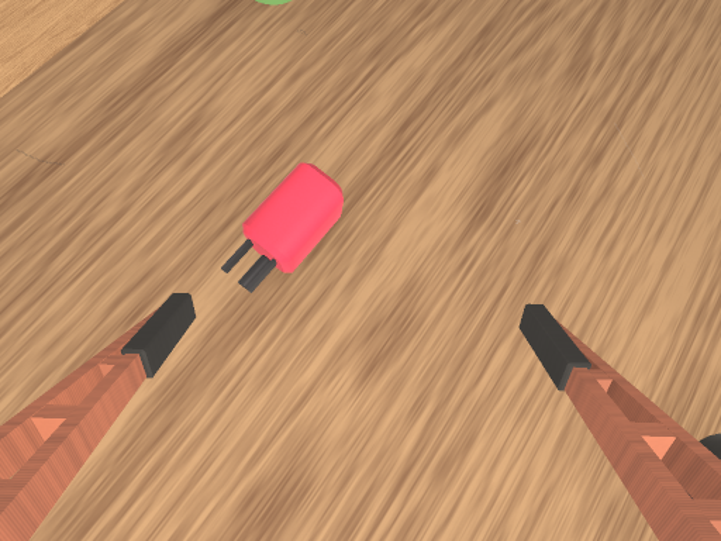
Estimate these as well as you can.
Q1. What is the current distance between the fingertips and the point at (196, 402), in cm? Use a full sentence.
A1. From the fingertips, the distance to the point at (196, 402) comes to 9.1 centimetres.

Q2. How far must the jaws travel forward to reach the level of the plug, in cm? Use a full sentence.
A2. Along the gripper's pointing direction, the plug lies ahead of the fingertips by 3.9 centimetres.

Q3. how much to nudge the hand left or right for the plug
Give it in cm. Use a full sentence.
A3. The arm's lateral step to align the jaws with the plug is 2.7 centimetres left.

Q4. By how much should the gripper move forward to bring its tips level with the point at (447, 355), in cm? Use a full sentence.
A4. Counting only the direction the gripper points, the point at (447, 355) is ahead of the jaw tips by 3.9 centimetres.

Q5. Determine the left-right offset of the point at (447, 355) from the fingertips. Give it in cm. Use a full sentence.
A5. To be in line with the point at (447, 355), the fingertips should slide 4.1 centimetres right.

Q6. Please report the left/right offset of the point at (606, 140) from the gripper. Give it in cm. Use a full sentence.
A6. Measured sideways from the fingers, the position of the point at (606, 140) is 14.0 centimetres right.

